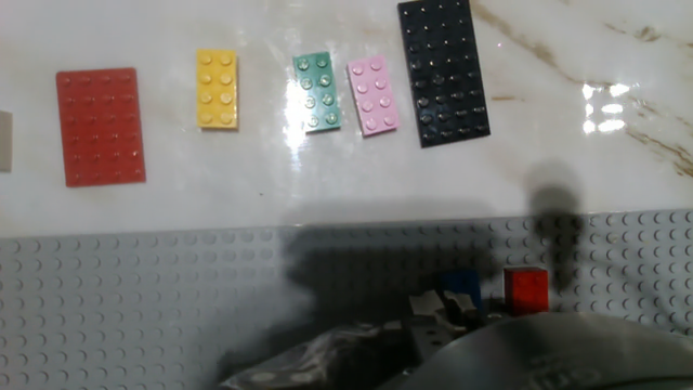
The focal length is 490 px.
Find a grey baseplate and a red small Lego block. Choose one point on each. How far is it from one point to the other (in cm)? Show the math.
Grey baseplate: at (133, 309), depth ≈ 21.2 cm
Red small Lego block: at (97, 92), depth ≈ 20.6 cm
Offset across the image ≈ 9.3 cm
Depth offset = 21.2 − 20.6 = 0.6 cm
Total distance = √(offset across the image² + depth offset²) = √(9.3² + 0.6²) = 9.3 cm
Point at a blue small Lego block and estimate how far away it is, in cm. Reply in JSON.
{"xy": [458, 281], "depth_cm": 21.8}
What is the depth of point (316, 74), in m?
0.210
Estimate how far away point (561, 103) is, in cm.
22.9
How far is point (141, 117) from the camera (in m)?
0.210
